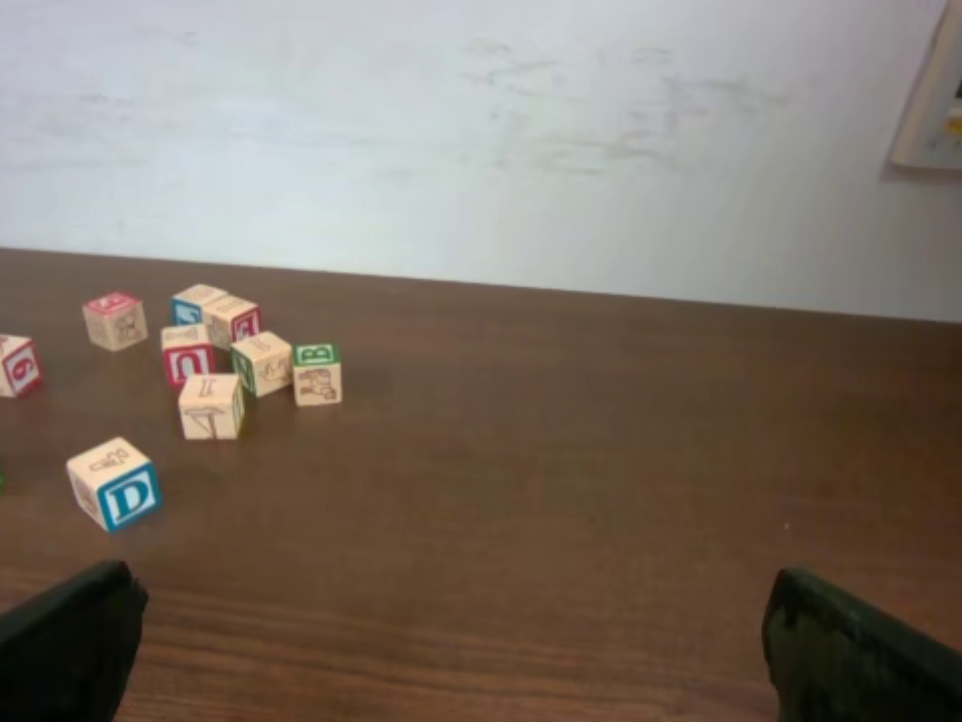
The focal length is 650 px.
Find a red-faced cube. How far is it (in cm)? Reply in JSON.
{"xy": [185, 341], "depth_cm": 43.6}
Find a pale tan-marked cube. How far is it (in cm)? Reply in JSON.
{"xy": [115, 311], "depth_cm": 47.1}
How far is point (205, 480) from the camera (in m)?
0.363
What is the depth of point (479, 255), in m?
0.617
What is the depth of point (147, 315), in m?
0.533
